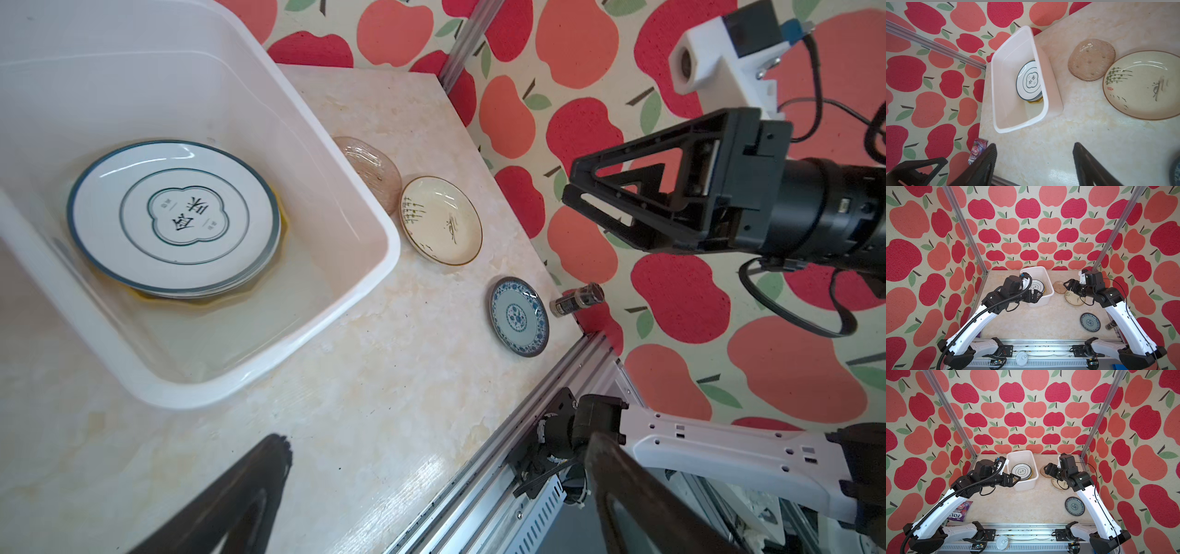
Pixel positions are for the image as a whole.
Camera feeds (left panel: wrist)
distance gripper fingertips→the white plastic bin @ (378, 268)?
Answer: About 220 millimeters from the white plastic bin @ (378, 268).
